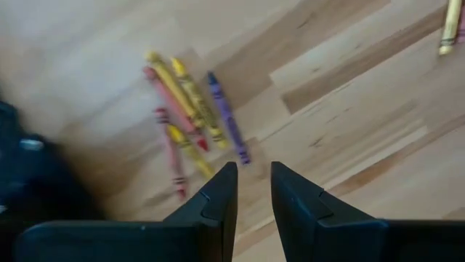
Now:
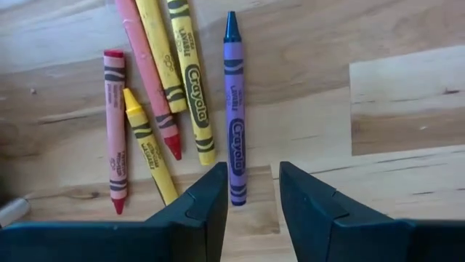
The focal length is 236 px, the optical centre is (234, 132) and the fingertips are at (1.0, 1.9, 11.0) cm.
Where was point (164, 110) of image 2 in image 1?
[192, 128]
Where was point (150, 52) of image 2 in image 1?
[176, 102]
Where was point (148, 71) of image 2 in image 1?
[179, 111]
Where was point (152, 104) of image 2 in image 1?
[185, 127]
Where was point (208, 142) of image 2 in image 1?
[220, 135]
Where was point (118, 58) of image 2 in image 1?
[162, 111]
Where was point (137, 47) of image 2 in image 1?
[170, 102]
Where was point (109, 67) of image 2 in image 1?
[157, 117]
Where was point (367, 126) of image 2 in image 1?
[290, 97]
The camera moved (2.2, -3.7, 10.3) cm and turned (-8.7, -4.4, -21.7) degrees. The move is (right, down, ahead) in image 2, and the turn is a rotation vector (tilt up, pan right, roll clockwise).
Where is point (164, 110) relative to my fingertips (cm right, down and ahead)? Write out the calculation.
In image 1: (192, 128)
Lens distortion: small
Without the rotation = (192, 128) rotated by (8.7, 4.4, 21.7) degrees = (221, 81)
Disparity in x = 221 − 164 = 57 px
Pixels from centre = 221 − 234 = -13 px
Depth = (focal length × move right − pixels from centre × move ahead) ÷ disparity = (236 × 2.2 − (-13) × 10.3) ÷ 57 = (519.2 − (-133.9)) ÷ 57 = 653.1 ÷ 57 = 11.5 cm
Right of the camera = (x − centre x) × depth ÷ focal length = (164 − 234) × 11.5 ÷ 236 = -3.4 cm
Down from the camera = (y − centre y) × depth ÷ focal length = (110 − 132) × 11.5 ÷ 236 = -1.1 cm
From the fingertips = (right, down, depth) − fingertips = (-3.4, -1.1, 11.5) − (1.0, 1.9, 11.0) = (-4.4, -3.0, 0.5) cm
If I closed now, would that point be between the fingertips? no
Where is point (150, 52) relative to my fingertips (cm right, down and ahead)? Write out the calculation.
In image 1: (176, 102)
Lens distortion: small
Without the rotation = (176, 102) rotated by (8.7, 4.4, 21.7) degrees = (215, 49)
Disparity in x = 215 − 150 = 65 px
Pixels from centre = 215 − 234 = -19 px
Depth = (focal length × move right − pixels from centre × move ahead) ÷ disparity = (236 × 2.2 − (-19) × 10.3) ÷ 65 = (519.2 − (-195.7)) ÷ 65 = 714.9 ÷ 65 = 11.0 cm
Right of the camera = (x − centre x) × depth ÷ focal length = (150 − 234) × 11.0 ÷ 236 = -3.9 cm
Down from the camera = (y − centre y) × depth ÷ focal length = (52 − 132) × 11.0 ÷ 236 = -3.7 cm
From the fingertips = (right, down, depth) − fingertips = (-3.9, -3.7, 11.0) − (1.0, 1.9, 11.0) = (-4.9, -5.6, 0.0) cm
If I closed now, would that point be between the fingertips? no
